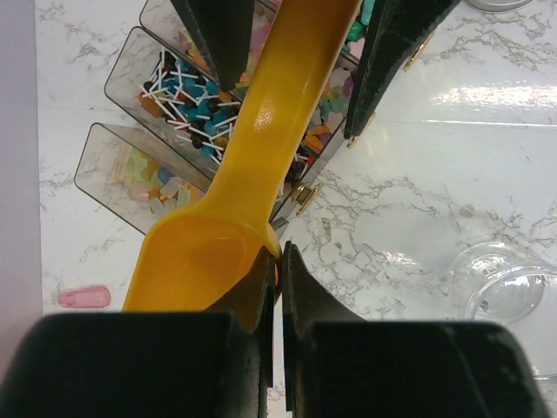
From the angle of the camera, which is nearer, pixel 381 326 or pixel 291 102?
pixel 381 326

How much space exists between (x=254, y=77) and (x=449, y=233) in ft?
0.93

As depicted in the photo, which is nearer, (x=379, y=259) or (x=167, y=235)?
(x=167, y=235)

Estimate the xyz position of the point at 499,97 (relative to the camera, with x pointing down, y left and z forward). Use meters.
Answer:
(-0.101, -0.193, 0.302)

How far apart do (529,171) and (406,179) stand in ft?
0.34

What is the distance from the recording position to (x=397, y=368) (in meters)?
0.03

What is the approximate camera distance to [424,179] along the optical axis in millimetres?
329

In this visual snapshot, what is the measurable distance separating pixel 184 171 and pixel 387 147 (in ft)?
0.70

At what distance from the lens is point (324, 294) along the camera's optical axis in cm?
9.1

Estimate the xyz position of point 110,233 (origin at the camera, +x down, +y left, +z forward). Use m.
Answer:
(0.031, 0.226, 0.444)

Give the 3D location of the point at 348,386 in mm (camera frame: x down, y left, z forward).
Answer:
(16, -6, 30)

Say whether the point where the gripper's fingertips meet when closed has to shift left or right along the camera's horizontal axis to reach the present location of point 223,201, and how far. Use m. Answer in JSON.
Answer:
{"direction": "left", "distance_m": 0.020}

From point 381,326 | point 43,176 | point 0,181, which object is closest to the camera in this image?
point 381,326

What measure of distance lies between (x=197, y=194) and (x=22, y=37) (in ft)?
1.02

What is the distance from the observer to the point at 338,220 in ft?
1.17

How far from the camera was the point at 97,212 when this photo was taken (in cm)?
44.7

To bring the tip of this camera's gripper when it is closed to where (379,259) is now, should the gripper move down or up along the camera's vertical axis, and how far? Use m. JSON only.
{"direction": "down", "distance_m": 0.031}

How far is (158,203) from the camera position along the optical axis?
394 mm

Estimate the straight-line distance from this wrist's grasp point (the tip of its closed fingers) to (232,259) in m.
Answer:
0.02

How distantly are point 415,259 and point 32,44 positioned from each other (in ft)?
1.77

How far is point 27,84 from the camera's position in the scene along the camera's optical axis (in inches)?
17.27

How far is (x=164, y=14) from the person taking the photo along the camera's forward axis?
0.38 metres

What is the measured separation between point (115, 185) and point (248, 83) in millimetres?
219

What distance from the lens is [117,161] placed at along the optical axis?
412 millimetres

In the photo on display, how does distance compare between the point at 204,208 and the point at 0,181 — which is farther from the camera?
the point at 0,181

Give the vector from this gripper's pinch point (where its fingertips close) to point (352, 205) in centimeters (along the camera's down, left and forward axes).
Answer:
(-2.3, -7.3, 20.2)

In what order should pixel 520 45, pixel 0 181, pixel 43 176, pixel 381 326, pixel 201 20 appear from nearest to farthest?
pixel 381 326 < pixel 201 20 < pixel 520 45 < pixel 0 181 < pixel 43 176
